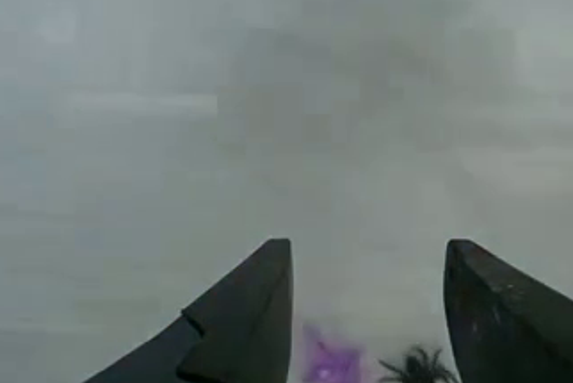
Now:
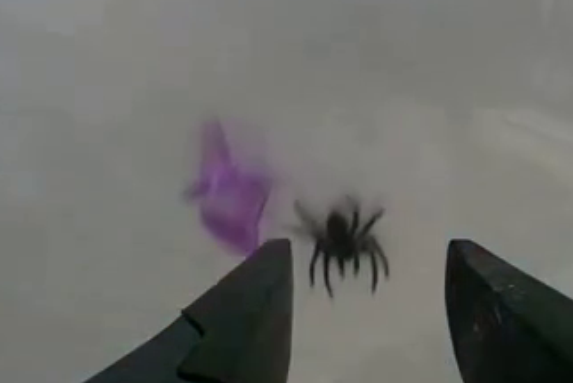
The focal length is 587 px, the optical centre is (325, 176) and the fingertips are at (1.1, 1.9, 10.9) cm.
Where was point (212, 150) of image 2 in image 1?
[313, 344]
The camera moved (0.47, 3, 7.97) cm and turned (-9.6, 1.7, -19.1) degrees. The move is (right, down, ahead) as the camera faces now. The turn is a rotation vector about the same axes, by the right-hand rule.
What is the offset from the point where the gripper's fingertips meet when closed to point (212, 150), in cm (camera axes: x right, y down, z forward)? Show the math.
Match in image 1: (313, 344)
Lens distortion: small
With the camera's turn undone = (313, 344) rotated by (9.6, -1.7, 19.1) degrees = (260, 228)
Disparity in y = 228 - 150 = 78 px
Pixels from centre = 228 - 176 = 52 px
Depth = (focal length * move down - pixels from centre * move ahead) / disparity = (587 * 3 - 52 * 7.97) / 78 = (1761 - 414.44) / 78 = 1346.56 / 78 = 17.3 cm
Right of the camera = (x - centre x) * depth / focal length = (212 - 325) * 17.3 / 587 = -3.3 cm
Down from the camera = (y - centre y) * depth / focal length = (150 - 176) * 17.3 / 587 = -0.8 cm
From the fingertips = (right, down, depth) - fingertips = (-3.3, -0.8, 17.3) - (1.1, 1.9, 10.9) = (-4.4, -2.7, 6.4) cm
Would the fingertips close on that exact spot? no
